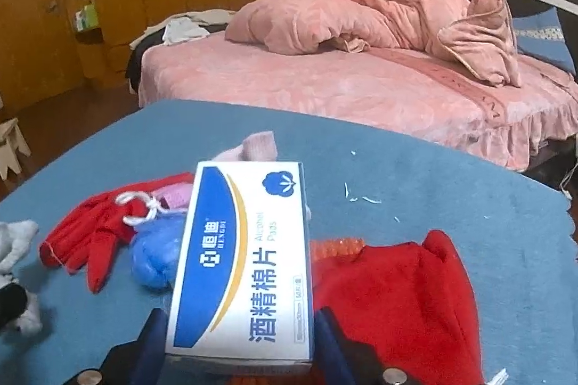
(1) Please work out how wide the alcohol-pad box is.
Solution: 5.2 centimetres
(2) Estimate depth: the red garment.
Solution: 12.2 centimetres
